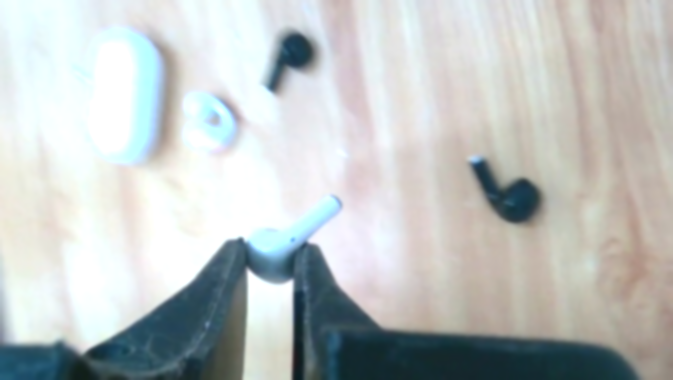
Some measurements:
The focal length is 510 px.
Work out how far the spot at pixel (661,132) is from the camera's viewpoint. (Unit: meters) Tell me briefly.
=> The spot at pixel (661,132) sits about 0.196m away.
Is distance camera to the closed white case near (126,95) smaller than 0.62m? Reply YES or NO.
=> YES.
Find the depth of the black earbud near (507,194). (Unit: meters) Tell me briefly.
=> That's 0.208m.
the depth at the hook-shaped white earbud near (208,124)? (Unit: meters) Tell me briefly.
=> Roughly 0.257m from the viewpoint.
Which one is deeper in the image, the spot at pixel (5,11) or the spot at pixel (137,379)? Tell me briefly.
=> Farther: the spot at pixel (5,11)
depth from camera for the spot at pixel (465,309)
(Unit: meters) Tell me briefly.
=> About 0.224m.
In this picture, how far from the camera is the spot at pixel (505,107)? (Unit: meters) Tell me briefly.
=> Depth: 0.213m.
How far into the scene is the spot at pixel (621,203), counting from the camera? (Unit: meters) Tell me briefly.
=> The spot at pixel (621,203) sits about 0.202m away.
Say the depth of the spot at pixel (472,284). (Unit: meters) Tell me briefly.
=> Close to 0.222m.
